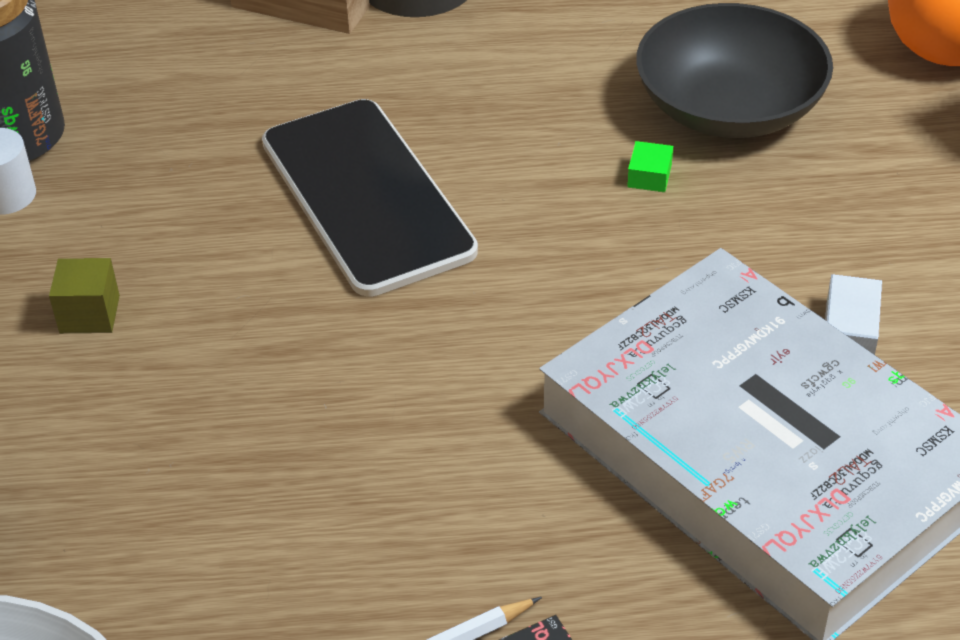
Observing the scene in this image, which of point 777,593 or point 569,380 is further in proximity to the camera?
point 569,380

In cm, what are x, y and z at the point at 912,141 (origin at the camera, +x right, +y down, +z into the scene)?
(25.0, -10.3, 100.3)

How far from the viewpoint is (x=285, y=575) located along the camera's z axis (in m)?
0.797

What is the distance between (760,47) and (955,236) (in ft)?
0.589

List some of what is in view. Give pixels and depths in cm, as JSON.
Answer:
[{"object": "phone", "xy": [369, 197], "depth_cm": 96.6}, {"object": "bowl", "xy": [734, 68], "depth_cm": 104.7}]

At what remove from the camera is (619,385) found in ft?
2.727

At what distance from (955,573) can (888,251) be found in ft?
0.699

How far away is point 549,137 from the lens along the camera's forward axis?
101.2 cm

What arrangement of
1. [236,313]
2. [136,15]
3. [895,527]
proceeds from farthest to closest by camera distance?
[136,15] → [236,313] → [895,527]

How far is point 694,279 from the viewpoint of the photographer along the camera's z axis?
2.889 feet

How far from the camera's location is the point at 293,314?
91.5cm

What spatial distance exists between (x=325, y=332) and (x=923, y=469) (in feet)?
1.021

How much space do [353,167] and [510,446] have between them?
0.219 metres

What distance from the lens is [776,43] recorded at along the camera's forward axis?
1.041m

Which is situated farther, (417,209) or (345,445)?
(417,209)

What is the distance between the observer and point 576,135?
1.013 meters

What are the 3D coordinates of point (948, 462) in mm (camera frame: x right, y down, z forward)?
(214, 65, 794)

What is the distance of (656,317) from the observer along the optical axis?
2.829 feet
